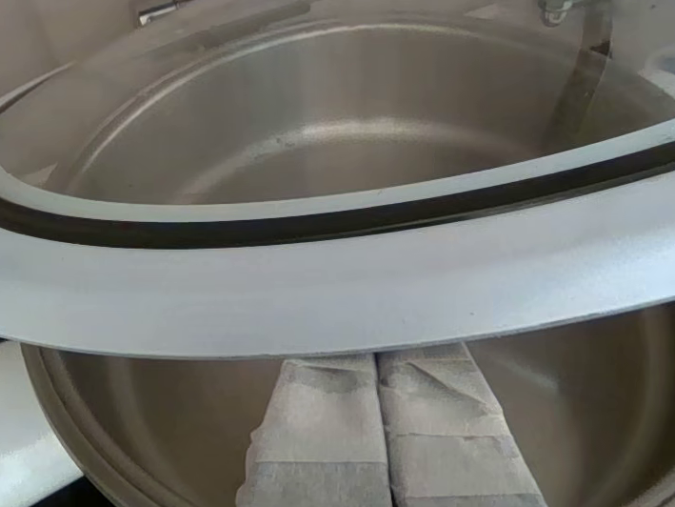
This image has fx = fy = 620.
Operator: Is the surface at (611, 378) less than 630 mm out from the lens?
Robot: yes
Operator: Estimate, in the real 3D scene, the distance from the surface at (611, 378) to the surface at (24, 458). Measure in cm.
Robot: 27 cm
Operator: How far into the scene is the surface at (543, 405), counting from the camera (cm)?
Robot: 32 cm
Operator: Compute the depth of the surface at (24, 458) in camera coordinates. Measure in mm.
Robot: 225 mm
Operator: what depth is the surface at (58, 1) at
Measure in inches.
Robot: 16 in
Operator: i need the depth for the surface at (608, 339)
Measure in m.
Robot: 0.32 m
